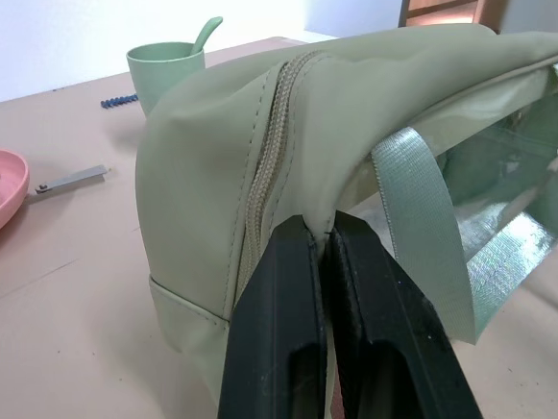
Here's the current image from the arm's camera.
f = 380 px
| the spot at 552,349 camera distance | 8.6 in |
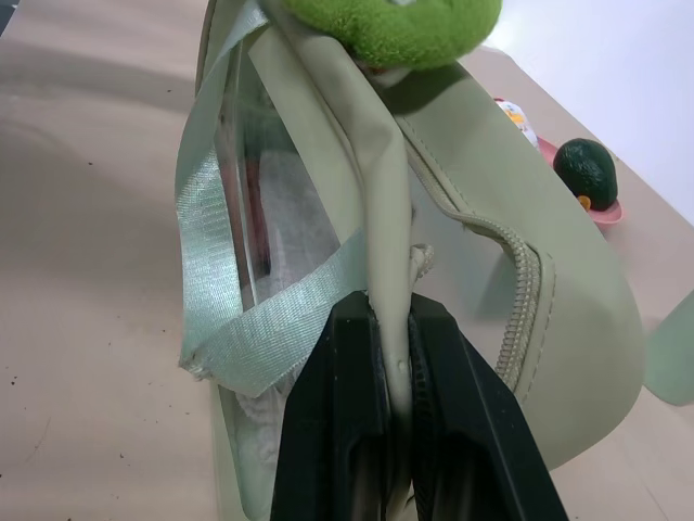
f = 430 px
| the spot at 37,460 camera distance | 6.5 in |
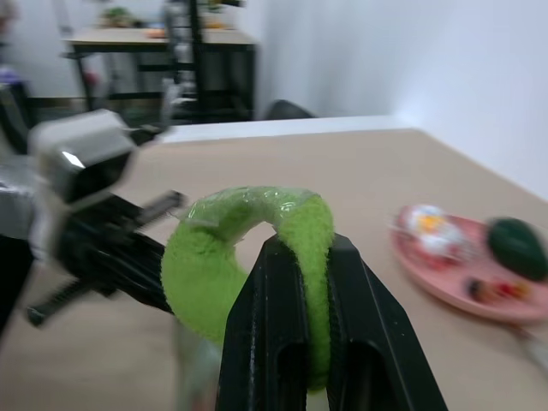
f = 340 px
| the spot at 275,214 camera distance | 3.6 in |
